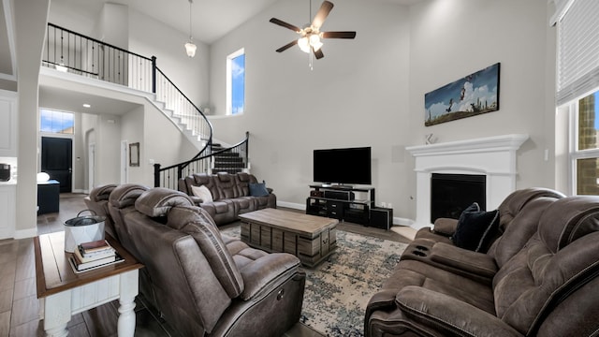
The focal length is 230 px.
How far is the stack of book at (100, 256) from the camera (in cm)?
128.4
